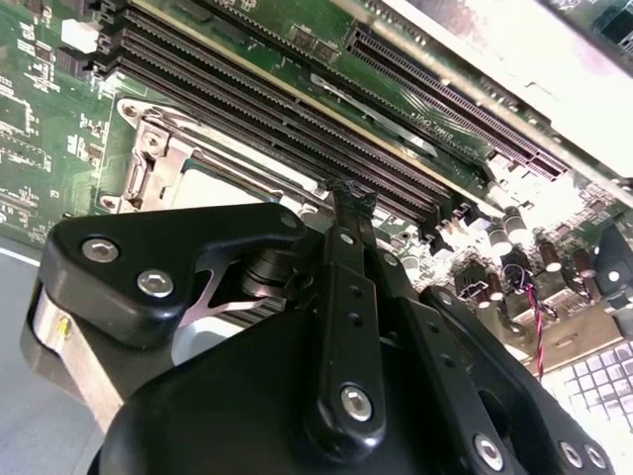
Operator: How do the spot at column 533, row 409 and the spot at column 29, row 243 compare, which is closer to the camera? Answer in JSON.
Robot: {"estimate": "spot at column 533, row 409"}
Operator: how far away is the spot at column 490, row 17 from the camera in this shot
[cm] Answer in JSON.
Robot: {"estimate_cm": 5.5}
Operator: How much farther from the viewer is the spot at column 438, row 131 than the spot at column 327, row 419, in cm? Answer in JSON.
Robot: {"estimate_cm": 8.4}
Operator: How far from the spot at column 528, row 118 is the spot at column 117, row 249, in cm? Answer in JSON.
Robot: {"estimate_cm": 7.7}
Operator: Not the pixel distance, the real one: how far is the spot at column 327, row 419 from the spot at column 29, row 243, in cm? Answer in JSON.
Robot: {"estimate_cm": 22.6}
